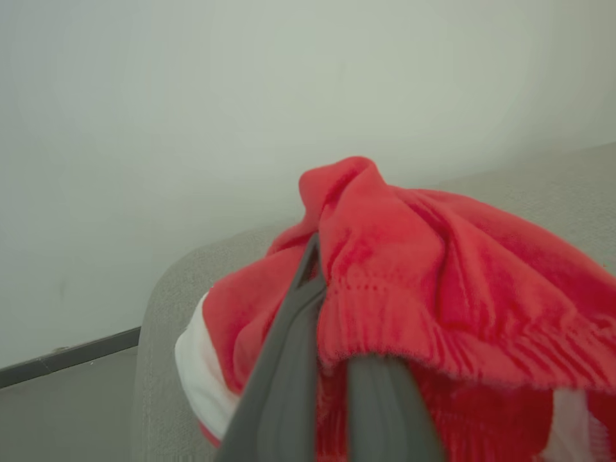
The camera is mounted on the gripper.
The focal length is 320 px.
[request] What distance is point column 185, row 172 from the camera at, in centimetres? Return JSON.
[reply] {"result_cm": 54.0}
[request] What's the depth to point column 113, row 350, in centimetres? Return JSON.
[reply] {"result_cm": 67.5}
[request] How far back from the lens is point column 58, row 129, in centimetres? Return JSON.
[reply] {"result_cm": 44.0}
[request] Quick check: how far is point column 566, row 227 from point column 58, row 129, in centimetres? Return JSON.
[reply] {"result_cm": 65.6}
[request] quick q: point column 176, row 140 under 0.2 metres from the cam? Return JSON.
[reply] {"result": false}
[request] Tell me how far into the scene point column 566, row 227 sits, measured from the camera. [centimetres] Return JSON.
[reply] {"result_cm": 34.5}
